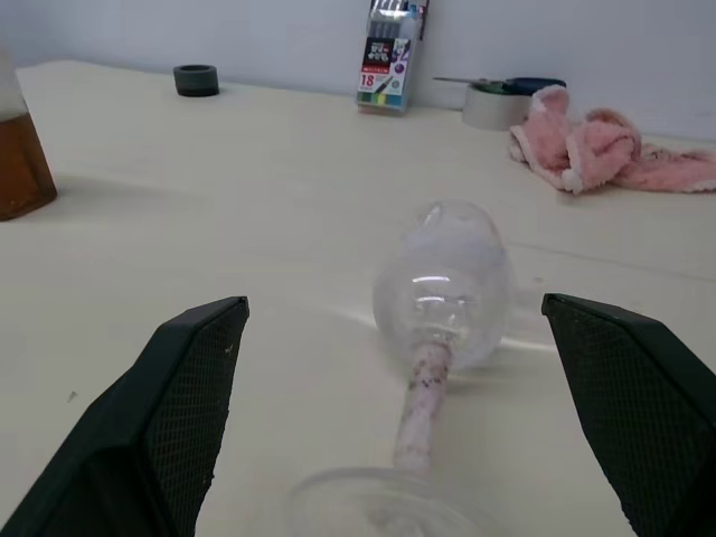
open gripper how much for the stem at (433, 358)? Around 1.3 cm
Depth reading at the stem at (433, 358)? Around 19.4 cm
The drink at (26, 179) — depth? Around 35.1 cm
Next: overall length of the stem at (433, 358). Around 5.5 cm
